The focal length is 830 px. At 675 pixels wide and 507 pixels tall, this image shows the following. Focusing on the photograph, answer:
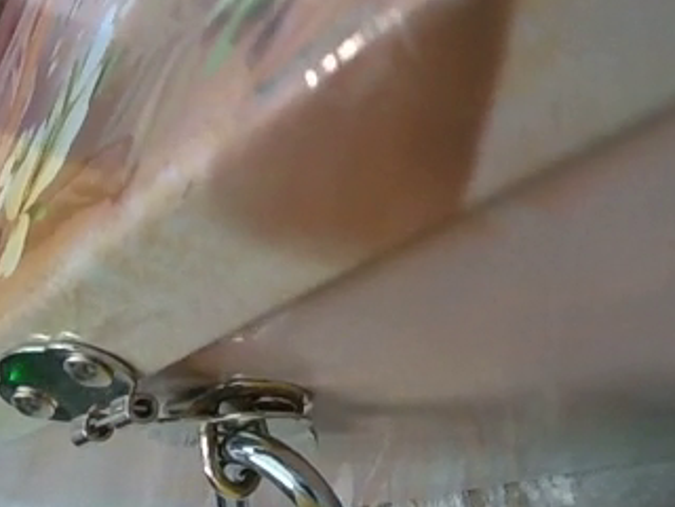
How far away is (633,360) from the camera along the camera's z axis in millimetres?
82

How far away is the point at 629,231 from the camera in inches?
2.40

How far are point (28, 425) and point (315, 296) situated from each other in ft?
0.17

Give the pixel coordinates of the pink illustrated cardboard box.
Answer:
(283, 64)

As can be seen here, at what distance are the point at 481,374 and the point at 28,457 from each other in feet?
0.25

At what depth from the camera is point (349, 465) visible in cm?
12.2

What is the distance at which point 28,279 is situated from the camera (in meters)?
0.08

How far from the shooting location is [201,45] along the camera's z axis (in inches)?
2.51

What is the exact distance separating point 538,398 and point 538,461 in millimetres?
26

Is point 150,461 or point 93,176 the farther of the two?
point 150,461

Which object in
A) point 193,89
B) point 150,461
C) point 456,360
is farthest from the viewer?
point 150,461

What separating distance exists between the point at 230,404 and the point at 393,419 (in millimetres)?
21

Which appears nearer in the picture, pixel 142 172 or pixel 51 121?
pixel 142 172

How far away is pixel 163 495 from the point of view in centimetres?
15.2

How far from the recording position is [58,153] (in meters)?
0.09

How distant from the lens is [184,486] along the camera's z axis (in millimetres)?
144

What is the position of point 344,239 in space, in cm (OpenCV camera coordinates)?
(0.1, -0.1, 6.3)

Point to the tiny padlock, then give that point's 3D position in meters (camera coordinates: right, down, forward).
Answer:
(279, 474), at (-0.006, 0.024, 0.088)

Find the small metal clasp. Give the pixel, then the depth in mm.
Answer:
[83, 381], 83 mm

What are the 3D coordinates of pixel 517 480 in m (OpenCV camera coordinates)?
(0.027, 0.034, 0.125)
